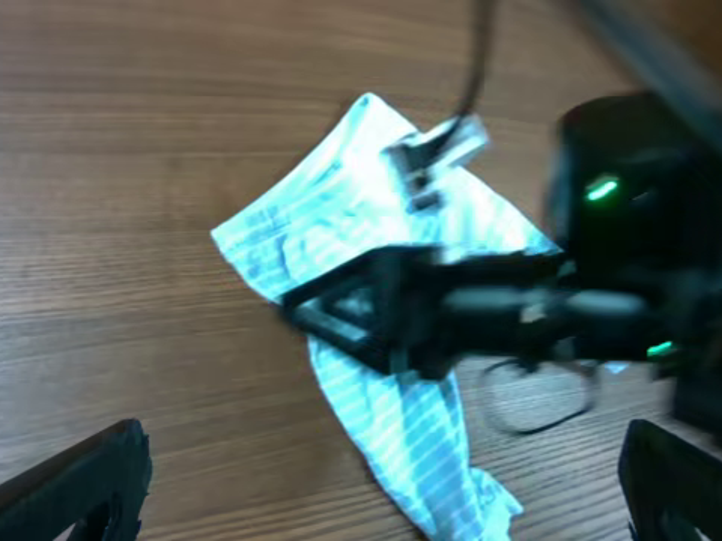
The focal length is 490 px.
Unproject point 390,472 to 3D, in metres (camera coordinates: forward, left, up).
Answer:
(0.315, -0.019, -0.131)

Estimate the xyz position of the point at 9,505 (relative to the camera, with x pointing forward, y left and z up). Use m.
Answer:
(0.065, 0.045, -0.030)

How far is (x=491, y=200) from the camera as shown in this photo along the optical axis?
405 millimetres

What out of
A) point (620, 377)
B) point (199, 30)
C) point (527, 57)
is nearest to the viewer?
point (199, 30)

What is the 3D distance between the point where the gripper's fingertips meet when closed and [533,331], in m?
0.151

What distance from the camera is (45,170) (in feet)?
0.970

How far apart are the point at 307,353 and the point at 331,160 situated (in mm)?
142

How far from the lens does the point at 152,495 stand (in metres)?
0.270

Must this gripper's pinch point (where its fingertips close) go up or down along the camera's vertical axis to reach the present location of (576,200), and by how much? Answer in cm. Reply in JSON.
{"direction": "up", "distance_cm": 6.1}

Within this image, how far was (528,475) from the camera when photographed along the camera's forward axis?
35.3 centimetres

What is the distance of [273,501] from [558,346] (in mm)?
188

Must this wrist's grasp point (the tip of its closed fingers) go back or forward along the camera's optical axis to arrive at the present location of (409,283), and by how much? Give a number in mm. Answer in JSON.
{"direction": "forward", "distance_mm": 139}

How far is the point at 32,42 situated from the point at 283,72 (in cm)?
15.7

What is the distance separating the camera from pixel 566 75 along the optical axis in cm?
48.9

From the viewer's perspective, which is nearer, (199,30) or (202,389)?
(202,389)

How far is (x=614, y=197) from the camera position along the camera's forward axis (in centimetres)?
17.8

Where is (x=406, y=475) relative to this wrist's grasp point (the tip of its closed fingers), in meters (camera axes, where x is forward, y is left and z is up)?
(0.222, -0.026, -0.100)

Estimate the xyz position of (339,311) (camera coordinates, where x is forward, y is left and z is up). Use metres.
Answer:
(0.267, 0.011, -0.022)

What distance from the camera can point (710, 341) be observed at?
0.614ft

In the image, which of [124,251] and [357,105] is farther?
[357,105]

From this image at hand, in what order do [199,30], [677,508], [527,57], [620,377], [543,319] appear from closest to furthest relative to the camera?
[677,508]
[543,319]
[199,30]
[620,377]
[527,57]

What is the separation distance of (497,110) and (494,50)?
0.223ft

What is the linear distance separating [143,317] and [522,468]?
0.280 metres

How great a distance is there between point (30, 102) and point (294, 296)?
200 mm

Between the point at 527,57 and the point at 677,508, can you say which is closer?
the point at 677,508

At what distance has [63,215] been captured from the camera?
0.960 ft

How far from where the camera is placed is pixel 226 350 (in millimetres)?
304
